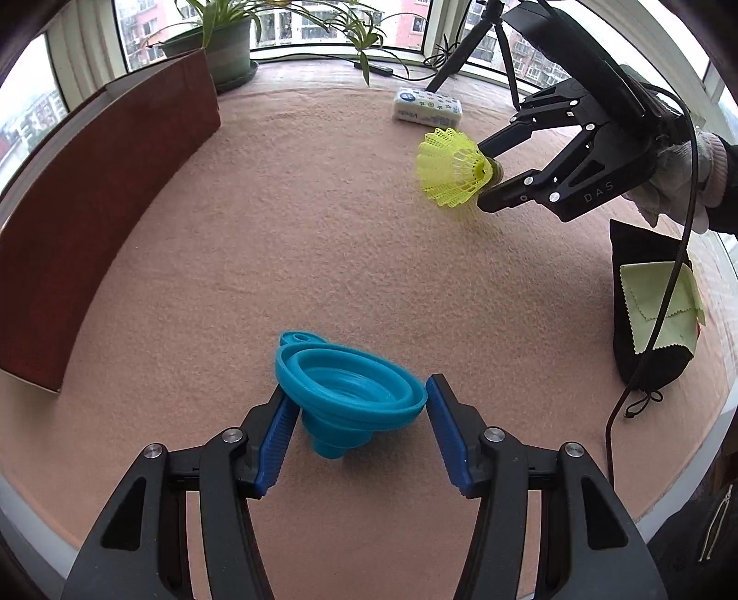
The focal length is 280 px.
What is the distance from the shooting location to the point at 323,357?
0.370 ft

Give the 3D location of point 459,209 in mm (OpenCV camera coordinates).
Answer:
(75, -76, 204)

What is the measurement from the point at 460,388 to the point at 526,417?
48 mm

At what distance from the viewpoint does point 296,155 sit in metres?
0.22

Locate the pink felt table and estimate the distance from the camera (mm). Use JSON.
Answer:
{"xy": [300, 221], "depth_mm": 185}

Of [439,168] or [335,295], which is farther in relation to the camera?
[439,168]

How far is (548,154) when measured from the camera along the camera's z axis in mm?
279

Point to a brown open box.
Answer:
(92,194)

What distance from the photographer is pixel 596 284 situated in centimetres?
18.9

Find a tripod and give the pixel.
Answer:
[475, 41]

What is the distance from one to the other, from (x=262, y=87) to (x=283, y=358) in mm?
406

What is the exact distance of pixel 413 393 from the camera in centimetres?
10.6

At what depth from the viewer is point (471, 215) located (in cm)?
20.3

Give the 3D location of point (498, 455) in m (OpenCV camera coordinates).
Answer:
(0.035, 0.039, 0.061)

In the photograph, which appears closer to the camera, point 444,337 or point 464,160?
point 444,337

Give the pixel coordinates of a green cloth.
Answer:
(654, 295)

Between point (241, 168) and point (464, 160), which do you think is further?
point (241, 168)

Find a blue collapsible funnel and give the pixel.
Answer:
(350,393)

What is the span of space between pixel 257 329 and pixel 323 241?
0.230ft

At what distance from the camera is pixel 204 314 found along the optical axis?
0.493 ft

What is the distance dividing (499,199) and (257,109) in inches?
11.38

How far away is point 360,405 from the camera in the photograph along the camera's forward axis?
0.08 m

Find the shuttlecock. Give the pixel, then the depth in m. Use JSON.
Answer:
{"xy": [447, 168], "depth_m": 0.185}
